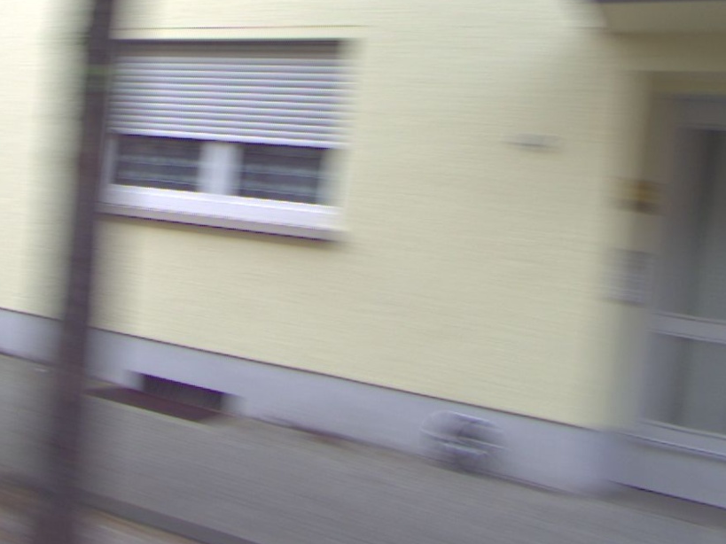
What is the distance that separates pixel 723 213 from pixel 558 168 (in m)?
1.07

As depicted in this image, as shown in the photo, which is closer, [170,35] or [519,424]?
[519,424]

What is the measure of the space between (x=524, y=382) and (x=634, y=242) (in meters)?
1.13

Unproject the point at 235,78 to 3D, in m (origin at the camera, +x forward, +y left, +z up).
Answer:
(7.07, 1.05, 1.53)

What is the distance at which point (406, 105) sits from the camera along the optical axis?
6.48 metres

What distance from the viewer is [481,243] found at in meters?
6.29

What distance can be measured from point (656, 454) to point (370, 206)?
248cm

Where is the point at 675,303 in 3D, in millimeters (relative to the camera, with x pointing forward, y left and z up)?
(6305, -2029, -196)

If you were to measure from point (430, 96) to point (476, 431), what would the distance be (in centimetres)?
228

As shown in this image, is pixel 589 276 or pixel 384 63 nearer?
pixel 589 276

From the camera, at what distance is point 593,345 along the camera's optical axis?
6.03 meters

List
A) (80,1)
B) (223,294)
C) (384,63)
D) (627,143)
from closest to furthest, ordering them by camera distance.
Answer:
(80,1)
(627,143)
(384,63)
(223,294)

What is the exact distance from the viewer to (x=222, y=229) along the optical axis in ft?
22.8

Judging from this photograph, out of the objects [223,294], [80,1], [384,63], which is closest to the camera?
[80,1]

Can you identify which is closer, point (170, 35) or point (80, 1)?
point (80, 1)

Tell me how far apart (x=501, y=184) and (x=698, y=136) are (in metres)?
1.28

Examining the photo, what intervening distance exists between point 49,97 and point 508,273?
14.3 feet

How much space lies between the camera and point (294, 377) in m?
6.73

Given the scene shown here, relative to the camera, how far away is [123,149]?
10.3 ft

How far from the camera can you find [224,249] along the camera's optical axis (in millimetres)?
6996

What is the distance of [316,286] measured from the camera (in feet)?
22.0

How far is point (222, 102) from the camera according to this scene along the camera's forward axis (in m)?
7.13

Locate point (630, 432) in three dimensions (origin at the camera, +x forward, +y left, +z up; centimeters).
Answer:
(632, -175, -103)
